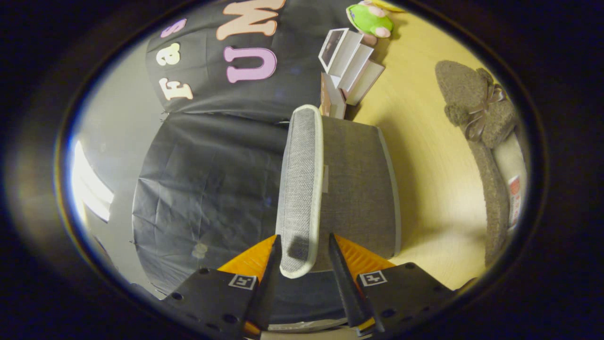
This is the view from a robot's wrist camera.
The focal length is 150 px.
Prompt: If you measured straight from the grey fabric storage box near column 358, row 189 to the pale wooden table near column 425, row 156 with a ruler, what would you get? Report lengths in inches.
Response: It comes to 4.8 in.

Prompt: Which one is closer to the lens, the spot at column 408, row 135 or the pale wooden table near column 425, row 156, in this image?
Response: The pale wooden table near column 425, row 156 is closer.

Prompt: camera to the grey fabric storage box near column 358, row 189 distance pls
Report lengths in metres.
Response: The camera is 0.200 m from the grey fabric storage box near column 358, row 189.

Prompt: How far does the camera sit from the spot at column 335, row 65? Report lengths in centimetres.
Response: I'd estimate 26.2 cm.

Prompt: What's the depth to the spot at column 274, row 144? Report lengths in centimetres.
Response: It's roughly 102.3 cm from the lens.

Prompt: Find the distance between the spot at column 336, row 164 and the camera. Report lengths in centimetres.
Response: It's 20.2 cm away.

